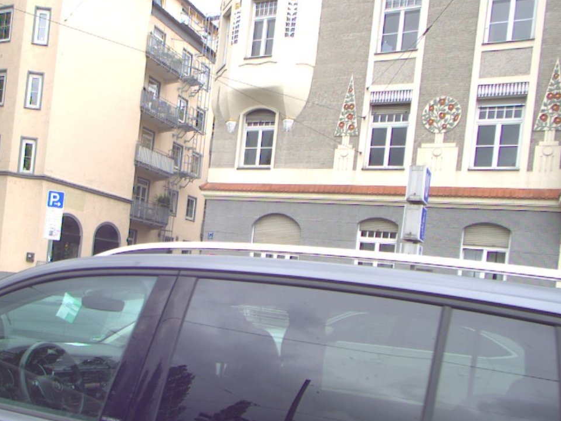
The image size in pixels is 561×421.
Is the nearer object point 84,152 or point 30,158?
point 30,158

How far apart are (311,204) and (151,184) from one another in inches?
692

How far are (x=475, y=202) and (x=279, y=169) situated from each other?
6.52 m

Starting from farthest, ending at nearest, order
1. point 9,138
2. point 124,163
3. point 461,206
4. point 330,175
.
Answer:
point 124,163, point 9,138, point 330,175, point 461,206

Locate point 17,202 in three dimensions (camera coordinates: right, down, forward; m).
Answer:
(-12.25, -0.48, 25.68)

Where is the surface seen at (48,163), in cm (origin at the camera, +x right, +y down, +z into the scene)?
(-1078, -220, 2609)

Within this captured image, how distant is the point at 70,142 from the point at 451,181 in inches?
686

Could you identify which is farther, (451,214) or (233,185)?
(233,185)

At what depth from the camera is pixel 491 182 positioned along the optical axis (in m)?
19.2

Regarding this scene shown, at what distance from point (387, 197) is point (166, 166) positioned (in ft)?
61.3

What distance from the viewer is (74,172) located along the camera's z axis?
1093 inches

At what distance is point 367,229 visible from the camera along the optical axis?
20.5 metres

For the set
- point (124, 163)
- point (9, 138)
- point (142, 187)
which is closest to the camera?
point (9, 138)

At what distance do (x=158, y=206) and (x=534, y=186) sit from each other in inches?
853

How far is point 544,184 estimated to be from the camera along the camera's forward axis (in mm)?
18672

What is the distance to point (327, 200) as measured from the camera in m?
20.8

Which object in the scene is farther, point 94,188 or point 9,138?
point 94,188

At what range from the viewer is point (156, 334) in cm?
317

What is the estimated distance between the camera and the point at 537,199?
731 inches

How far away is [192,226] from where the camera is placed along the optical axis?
41.1m

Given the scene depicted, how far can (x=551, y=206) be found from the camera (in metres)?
18.5

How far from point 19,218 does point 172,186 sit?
45.2 ft

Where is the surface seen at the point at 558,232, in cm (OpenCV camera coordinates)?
(777, 71, 1839)
